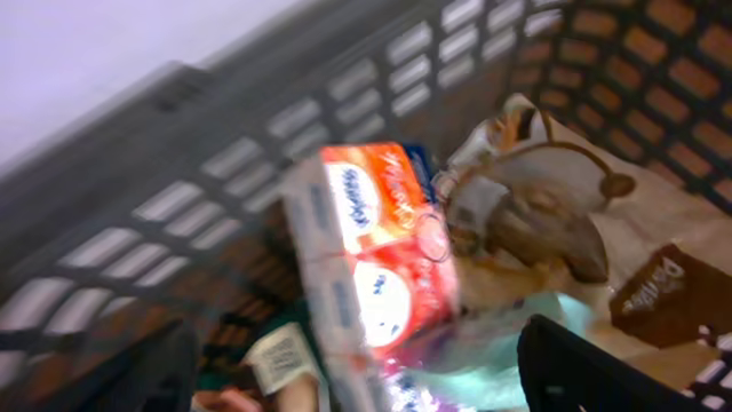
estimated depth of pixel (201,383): 253 mm
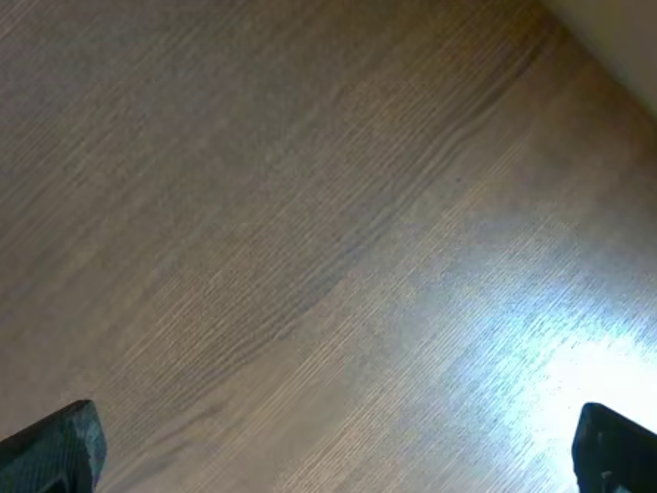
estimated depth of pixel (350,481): 336 mm
